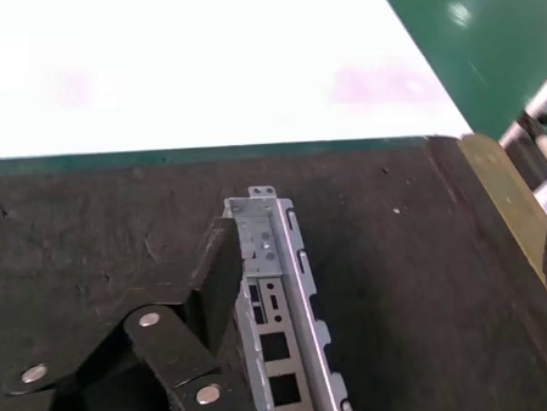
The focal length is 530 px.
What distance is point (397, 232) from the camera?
317mm

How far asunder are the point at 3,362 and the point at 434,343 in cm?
19.7

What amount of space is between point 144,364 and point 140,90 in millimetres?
420

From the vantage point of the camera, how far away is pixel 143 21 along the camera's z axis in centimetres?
54.5

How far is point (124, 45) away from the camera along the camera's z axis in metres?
0.52

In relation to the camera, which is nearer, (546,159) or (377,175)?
(377,175)

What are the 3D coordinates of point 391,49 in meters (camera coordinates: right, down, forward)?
(0.152, -0.200, 0.666)

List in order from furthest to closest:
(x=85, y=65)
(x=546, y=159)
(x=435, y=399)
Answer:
1. (x=546, y=159)
2. (x=85, y=65)
3. (x=435, y=399)

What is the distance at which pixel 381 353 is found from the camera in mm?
265

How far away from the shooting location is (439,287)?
0.30 meters

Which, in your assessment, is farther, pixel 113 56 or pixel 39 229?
pixel 113 56

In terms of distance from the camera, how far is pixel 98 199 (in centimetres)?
28.4

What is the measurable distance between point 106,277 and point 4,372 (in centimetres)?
5.5

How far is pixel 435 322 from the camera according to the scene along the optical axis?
28.3 cm

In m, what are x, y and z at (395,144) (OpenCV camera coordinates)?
(0.087, -0.043, 0.369)

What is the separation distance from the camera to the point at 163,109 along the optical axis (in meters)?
0.49

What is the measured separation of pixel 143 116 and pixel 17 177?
20.9 cm

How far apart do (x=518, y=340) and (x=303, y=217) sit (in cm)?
14.4

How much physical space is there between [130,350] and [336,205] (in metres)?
0.22

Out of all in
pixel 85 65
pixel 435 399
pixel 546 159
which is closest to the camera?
pixel 435 399

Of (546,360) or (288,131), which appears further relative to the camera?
(288,131)

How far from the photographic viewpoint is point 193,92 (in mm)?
521

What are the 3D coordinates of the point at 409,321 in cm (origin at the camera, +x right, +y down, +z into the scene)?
(7.4, 6.3, 28.0)
